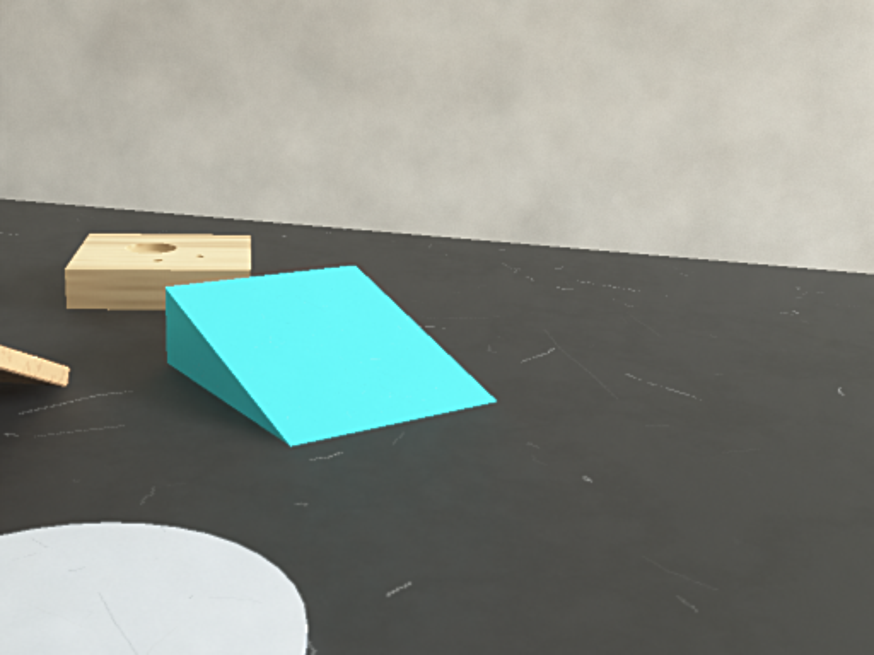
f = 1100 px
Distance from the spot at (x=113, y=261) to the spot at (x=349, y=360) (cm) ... 13
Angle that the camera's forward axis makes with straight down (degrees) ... 74
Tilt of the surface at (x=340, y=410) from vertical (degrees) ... 73
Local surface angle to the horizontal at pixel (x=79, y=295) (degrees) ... 90
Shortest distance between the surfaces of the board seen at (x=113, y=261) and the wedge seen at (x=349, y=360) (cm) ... 5
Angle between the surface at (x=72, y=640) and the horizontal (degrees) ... 0
